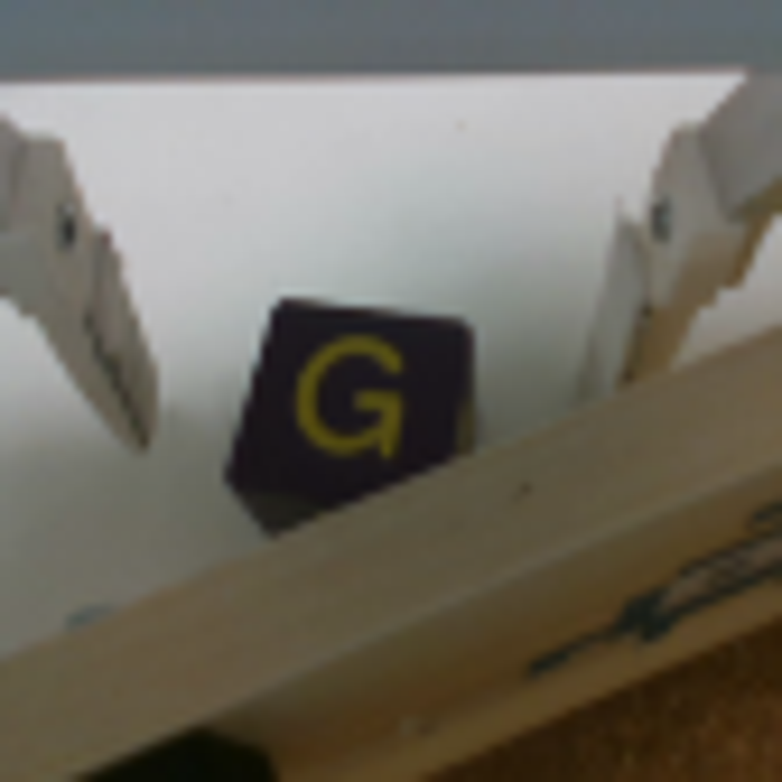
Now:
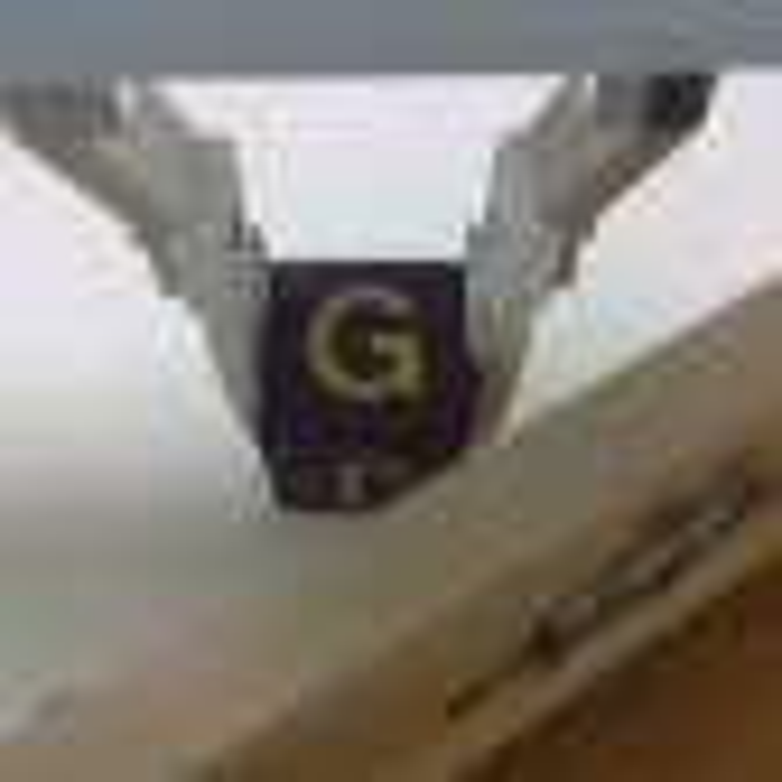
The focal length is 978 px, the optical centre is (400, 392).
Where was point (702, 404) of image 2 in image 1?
out of view
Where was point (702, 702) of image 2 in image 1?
out of view
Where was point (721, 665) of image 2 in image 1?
out of view
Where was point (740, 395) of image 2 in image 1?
out of view
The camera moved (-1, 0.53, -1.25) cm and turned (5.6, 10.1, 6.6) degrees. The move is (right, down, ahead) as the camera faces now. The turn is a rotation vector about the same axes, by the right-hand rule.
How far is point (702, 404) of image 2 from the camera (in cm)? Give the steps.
Same point in image 1: out of view, so can't triangulate
Depth ~ 13.7 cm
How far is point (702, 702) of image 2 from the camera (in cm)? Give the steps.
Same point in image 1: out of view, so can't triangulate
Depth ~ 30.7 cm
